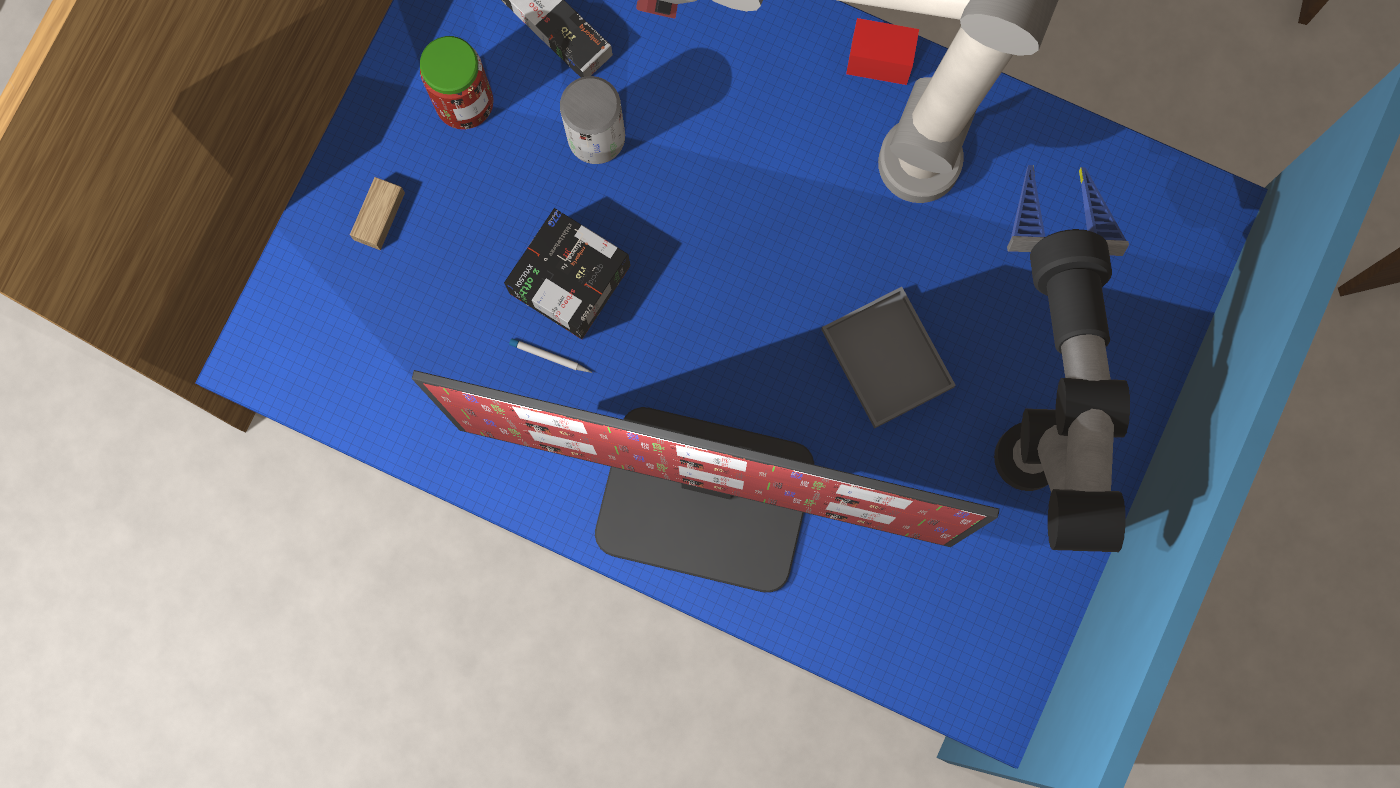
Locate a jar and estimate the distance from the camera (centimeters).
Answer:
(456, 82), 202.8 centimeters

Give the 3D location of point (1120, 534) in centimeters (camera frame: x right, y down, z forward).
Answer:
(38.5, 12.9, 172.8)

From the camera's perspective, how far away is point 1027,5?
1576 mm

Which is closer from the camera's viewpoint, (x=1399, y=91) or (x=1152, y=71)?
(x=1399, y=91)

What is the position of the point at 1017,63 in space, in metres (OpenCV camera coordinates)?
(0.490, -0.510, 2.909)

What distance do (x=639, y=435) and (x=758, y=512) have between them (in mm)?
458

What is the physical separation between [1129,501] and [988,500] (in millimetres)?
156

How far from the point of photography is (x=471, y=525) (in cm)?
279.9

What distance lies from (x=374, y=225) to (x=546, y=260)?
0.205 meters

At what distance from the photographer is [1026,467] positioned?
2.034 meters

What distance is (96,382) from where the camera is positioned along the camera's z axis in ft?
9.303

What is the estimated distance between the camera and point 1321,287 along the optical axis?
169.2cm

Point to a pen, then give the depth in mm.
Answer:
(547, 355), 2111 mm

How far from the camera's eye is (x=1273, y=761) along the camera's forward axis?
273.9 centimetres

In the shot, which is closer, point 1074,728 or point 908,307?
point 1074,728

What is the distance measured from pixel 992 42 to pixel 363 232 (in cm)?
80.6

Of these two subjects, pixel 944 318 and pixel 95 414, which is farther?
pixel 95 414

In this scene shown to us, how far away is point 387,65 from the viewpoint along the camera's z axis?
2.175 meters

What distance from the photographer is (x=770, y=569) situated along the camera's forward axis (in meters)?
2.070
